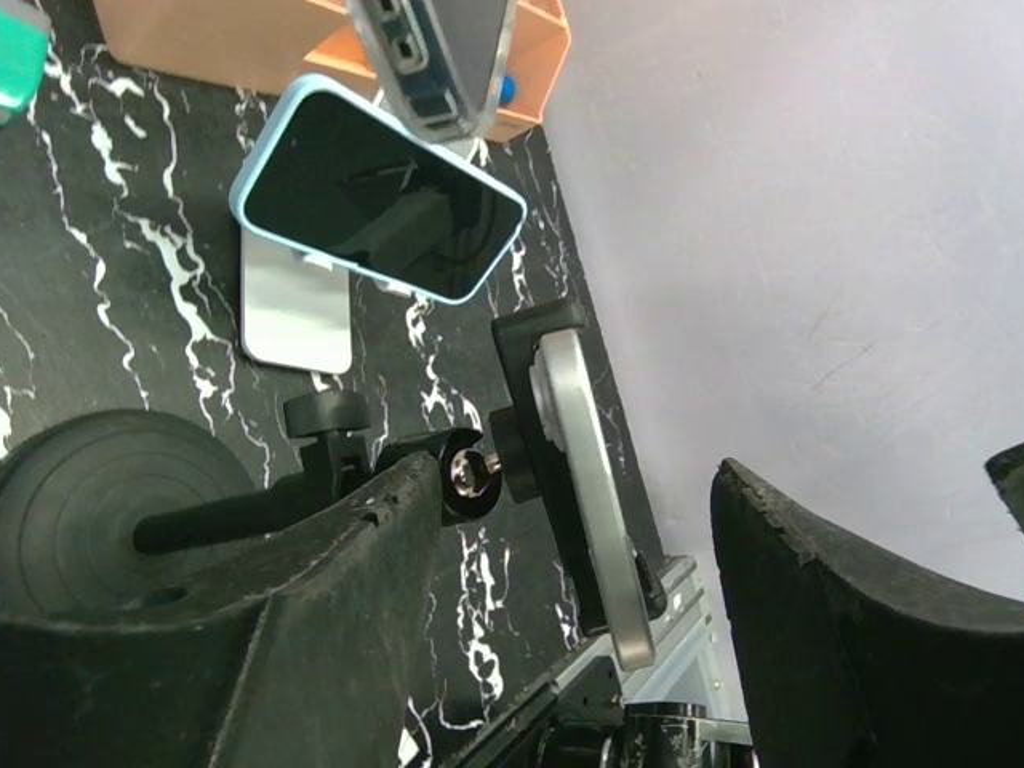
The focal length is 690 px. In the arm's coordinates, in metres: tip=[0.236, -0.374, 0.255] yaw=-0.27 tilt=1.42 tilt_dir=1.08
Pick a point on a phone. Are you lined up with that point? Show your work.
Phone: at (349, 191)
Spot straight below the gripper: (91, 569)
Gap right in the image ≈ 0.032 m
Gap up in the image ≈ 0.171 m
Image right, in the arm's axes = (cos(yaw), sin(yaw)) = (cos(-0.27), sin(-0.27)) = (0.964, -0.267)
Image up, in the arm's axes = (-sin(yaw), cos(yaw)) = (0.267, 0.964)
Move = gap right · image right + gap up · image up = 0.032 · (0.964, -0.267) + 0.171 · (0.267, 0.964) = (0.077, 0.156) m
Target = tip + move = (0.236, -0.374) + (0.077, 0.156) = (0.313, -0.218) m
Length of the move = √(0.077² + 0.156²) = 0.174 m
Lined up (within 0.02 m)? 0.174 ≥ 0.02, so no
